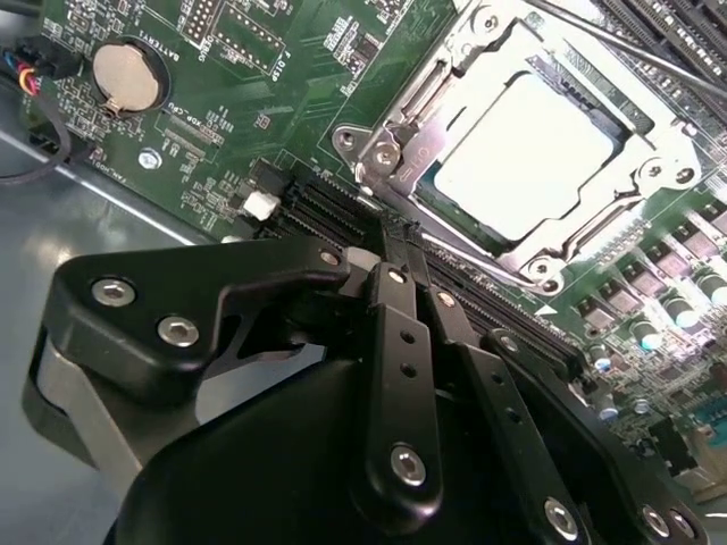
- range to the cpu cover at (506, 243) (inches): 6.3
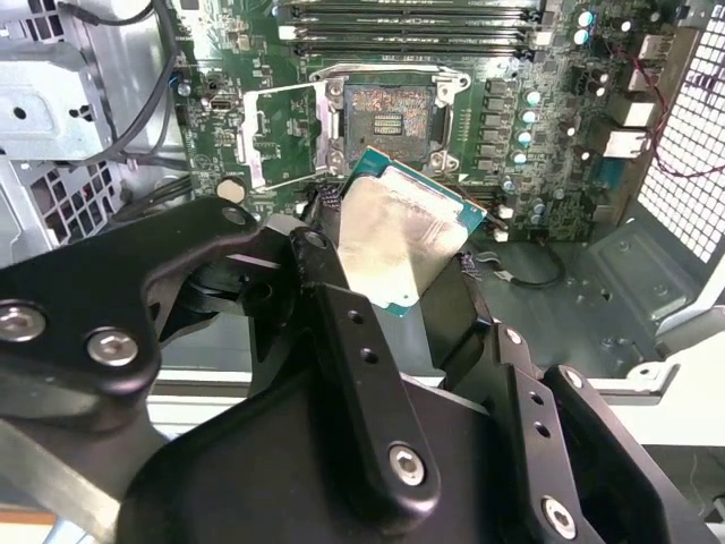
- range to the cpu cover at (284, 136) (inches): 12.2
